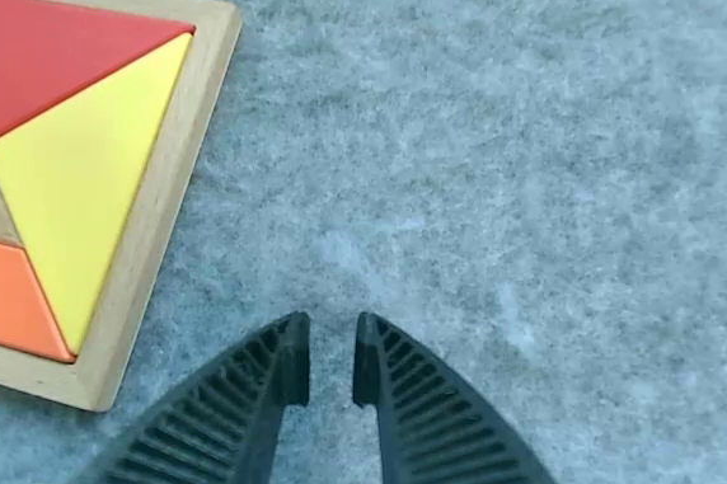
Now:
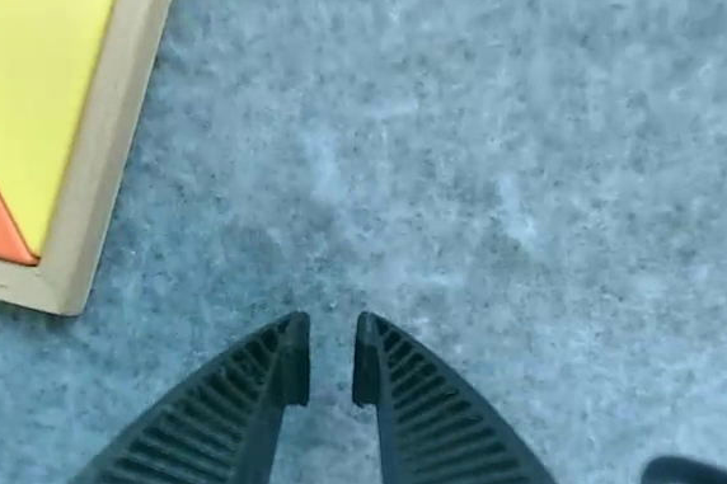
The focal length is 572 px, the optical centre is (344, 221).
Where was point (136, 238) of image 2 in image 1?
[165, 337]
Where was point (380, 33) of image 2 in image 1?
[390, 158]
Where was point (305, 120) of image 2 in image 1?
[323, 232]
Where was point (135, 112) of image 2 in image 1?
[171, 223]
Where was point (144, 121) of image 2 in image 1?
[178, 231]
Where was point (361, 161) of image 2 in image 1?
[373, 271]
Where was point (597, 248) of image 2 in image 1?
[592, 355]
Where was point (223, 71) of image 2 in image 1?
[250, 188]
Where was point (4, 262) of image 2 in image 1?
[43, 360]
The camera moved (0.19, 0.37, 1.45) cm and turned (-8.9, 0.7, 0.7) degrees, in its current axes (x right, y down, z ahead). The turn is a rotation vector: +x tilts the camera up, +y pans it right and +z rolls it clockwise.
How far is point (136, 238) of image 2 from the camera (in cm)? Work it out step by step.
In image 1: (165, 337)
Lens distortion: small
With the camera's turn undone = (165, 337) rotated by (8.9, -0.7, -0.7) degrees = (162, 249)
Parallax in x = 162 - 136 = 26 px
Pixels from centre = 162 - 344 = -182 px
Depth = (focal length · move right - pixels from centre · move ahead) / parallax = (572 · 0.19 - (-182) · 1.45) / 26 = (108.68 - (-263.9)) / 26 = 372.58 / 26 = 14.3 cm
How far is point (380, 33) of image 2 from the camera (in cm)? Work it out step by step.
In image 1: (390, 158)
Lens distortion: small
With the camera's turn undone = (390, 158) rotated by (8.9, -0.7, -0.7) degrees = (383, 65)
Parallax in y = 65 - 33 = 32 px
Pixels from centre = 65 - 221 = -156 px
Depth = (focal length · move down - pixels from centre · move ahead) / parallax = (572 · 0.37 - (-156) · 1.45) / 32 = (211.64 - (-226.2)) / 32 = 437.84 / 32 = 13.7 cm
